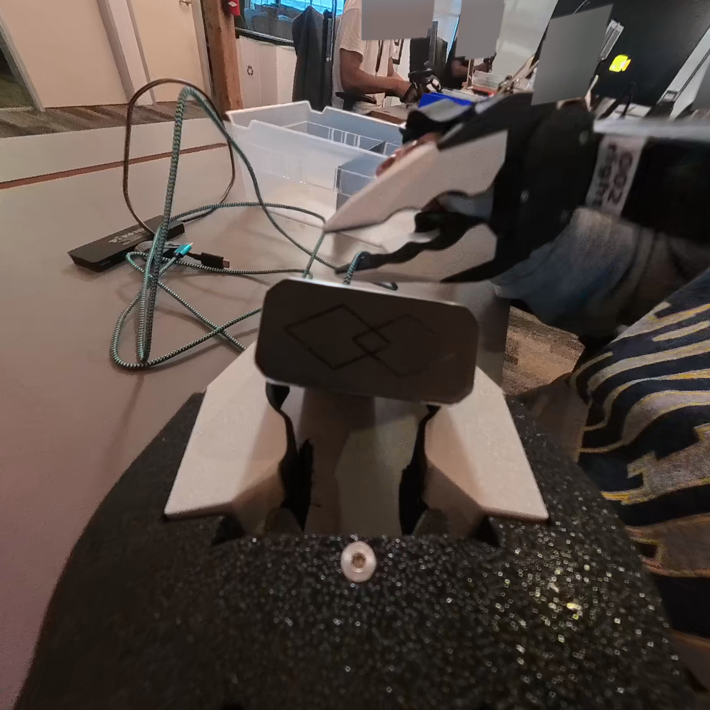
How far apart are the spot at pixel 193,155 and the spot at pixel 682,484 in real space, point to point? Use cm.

As the crow flies, the spot at pixel 193,155 to the spot at pixel 682,484 is 71.3 cm.

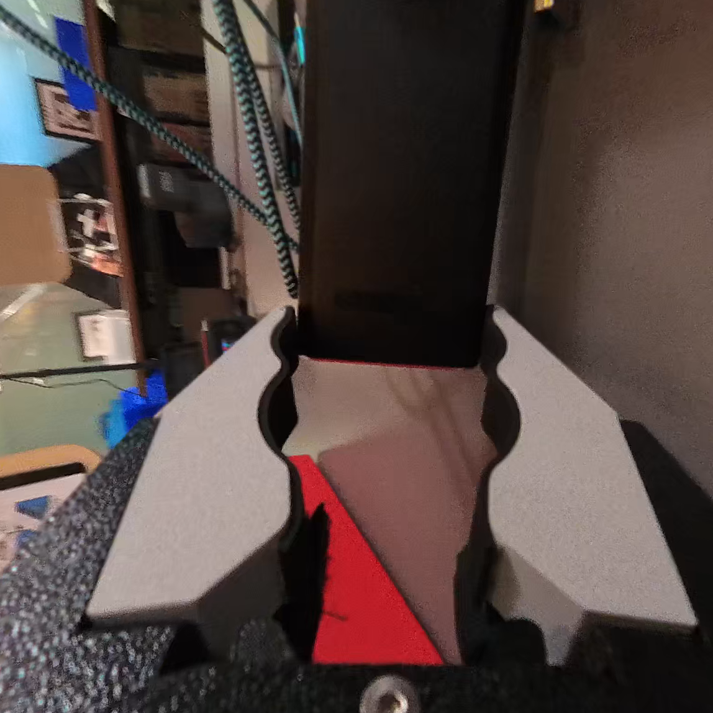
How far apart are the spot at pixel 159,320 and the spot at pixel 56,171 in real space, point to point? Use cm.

As the crow flies, the spot at pixel 159,320 to the spot at pixel 56,171 is 101.5 cm.

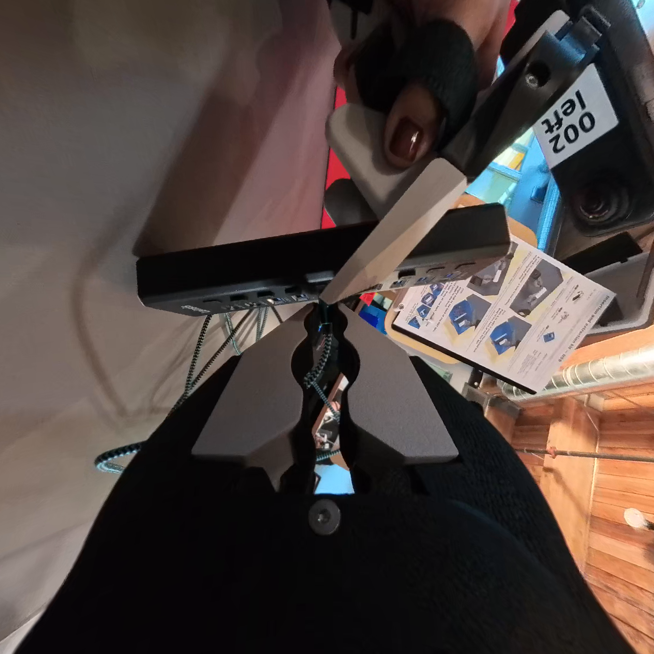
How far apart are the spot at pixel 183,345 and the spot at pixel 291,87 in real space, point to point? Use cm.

As the crow flies, the spot at pixel 183,345 to the spot at pixel 291,87 is 18.7 cm.

